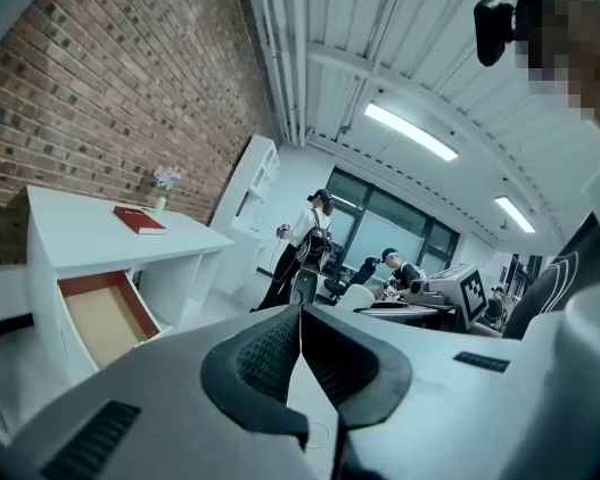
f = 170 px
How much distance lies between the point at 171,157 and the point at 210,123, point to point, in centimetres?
roughly 49.9 centimetres

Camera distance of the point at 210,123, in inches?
roughly 49.2 inches

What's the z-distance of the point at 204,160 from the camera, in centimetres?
roughly 146.5 centimetres

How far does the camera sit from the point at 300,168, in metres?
roughly 3.336 metres

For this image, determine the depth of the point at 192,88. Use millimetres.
roughly 854 millimetres

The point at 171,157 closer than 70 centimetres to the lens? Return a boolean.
false

